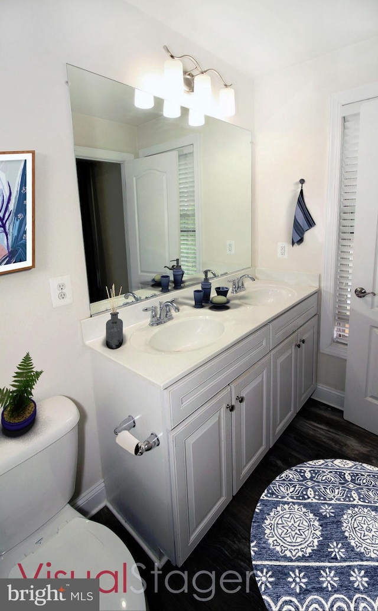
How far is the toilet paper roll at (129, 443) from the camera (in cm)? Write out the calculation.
Opposite edges: (116, 436), (138, 454)
Real size ≈ 9.6 cm
Size in pixels = √((138 − 116)² + (454 − 436)²) = 28 px
Focal length ≈ 330 px
Depth = focal length × real size ÷ size in pixels = 330 × 9.6 ÷ 28 = 113.1 cm
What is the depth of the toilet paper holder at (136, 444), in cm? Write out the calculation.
Opposite edges: (122, 420), (157, 447)
Real size ≈ 15.3 cm
Size in pixels = √((157 − 122)² + (447 − 420)²) = 44 px
Depth = focal length × real size ÷ size in pixels = 330 × 15.3 ÷ 44 = 114.8 cm
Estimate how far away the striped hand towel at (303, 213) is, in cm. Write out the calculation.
Opposite edges: (301, 179), (293, 246)
Real size ≈ 45.2 cm
Size in pixels = √((301 − 293)² + (246 − 179)²) = 67 px
Depth = focal length × real size ÷ size in pixels = 330 × 45.2 ÷ 67 = 222.6 cm
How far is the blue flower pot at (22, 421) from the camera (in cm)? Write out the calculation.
Opposite edges: (34, 401), (3, 433)
Real size ≈ 14.8 cm
Size in pixels = √((34 − 3)² + (433 − 401)²) = 45 px
Depth = focal length × real size ÷ size in pixels = 330 × 14.8 ÷ 45 = 108.5 cm
